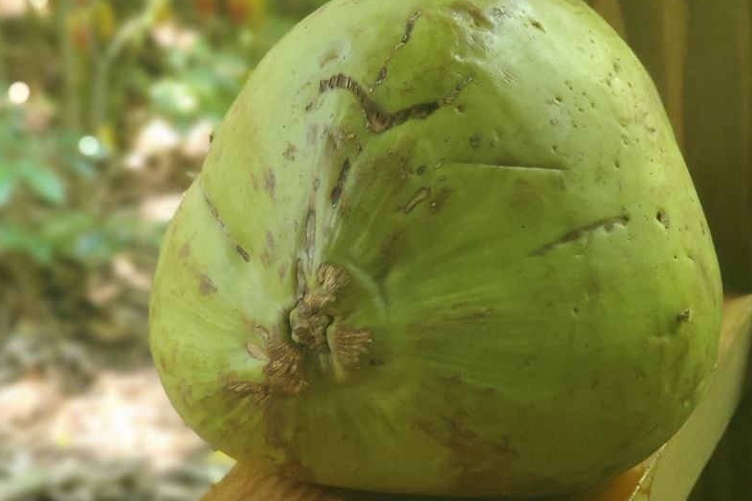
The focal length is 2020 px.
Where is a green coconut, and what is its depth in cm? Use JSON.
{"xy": [443, 249], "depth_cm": 61.7}
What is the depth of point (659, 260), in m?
0.642
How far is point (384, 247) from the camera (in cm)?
61.6
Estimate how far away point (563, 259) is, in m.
0.619
